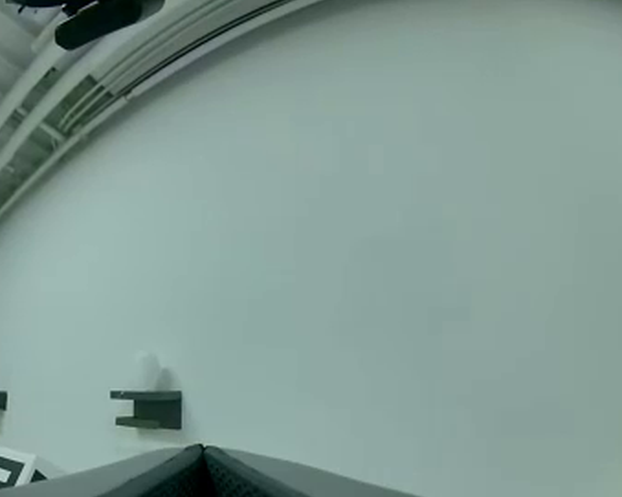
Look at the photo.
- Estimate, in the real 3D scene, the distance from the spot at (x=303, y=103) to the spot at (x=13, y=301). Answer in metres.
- Approximately 1.554 metres.
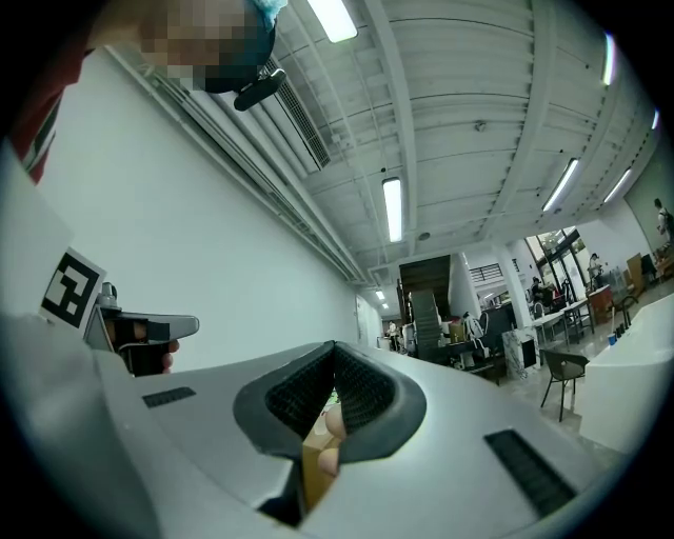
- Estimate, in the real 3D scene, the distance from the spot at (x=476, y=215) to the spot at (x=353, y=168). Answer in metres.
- Approximately 2.202 metres.
